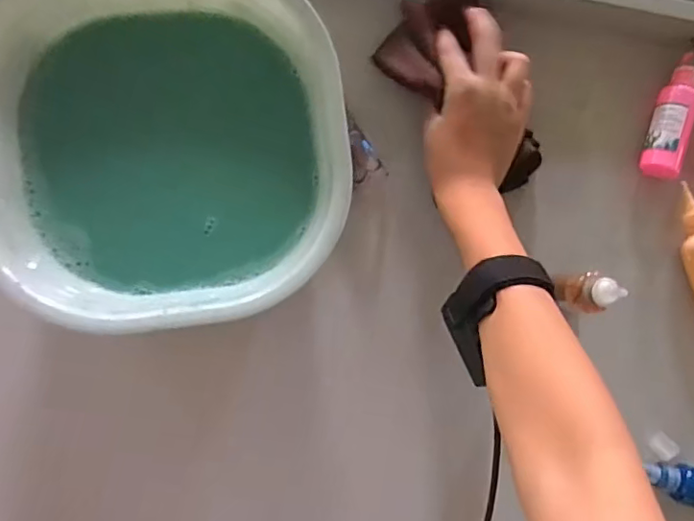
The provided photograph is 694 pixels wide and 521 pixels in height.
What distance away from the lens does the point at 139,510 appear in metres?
0.468

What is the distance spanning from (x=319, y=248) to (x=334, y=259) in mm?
91

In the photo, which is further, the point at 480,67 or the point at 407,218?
the point at 407,218

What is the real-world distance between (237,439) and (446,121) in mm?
305

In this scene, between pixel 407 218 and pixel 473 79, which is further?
pixel 407 218

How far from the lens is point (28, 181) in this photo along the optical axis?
1.376 ft

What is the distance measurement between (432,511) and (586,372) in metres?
0.235

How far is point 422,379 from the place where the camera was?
464 mm

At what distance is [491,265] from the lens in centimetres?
33.8

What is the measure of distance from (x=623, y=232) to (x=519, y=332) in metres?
0.197

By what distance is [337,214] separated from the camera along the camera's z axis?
1.238 feet

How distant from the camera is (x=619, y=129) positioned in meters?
0.445

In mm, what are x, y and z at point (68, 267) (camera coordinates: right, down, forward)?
(-183, 6, 413)

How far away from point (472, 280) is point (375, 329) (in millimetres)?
142

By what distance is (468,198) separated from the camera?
393 millimetres

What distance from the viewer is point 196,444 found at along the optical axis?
1.554 feet

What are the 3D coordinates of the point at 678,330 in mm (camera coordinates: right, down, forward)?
(279, 59, 430)

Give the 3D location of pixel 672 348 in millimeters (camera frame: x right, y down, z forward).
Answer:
(274, 74, 431)

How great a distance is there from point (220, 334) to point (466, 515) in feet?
0.824

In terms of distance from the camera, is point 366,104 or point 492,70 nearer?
point 492,70

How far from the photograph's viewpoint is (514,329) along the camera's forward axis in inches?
12.43
